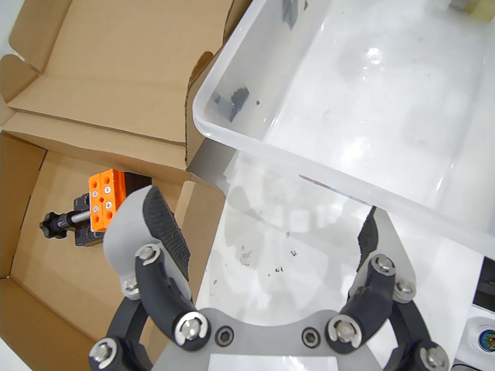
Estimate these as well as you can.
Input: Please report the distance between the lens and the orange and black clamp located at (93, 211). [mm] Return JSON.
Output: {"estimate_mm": 191}
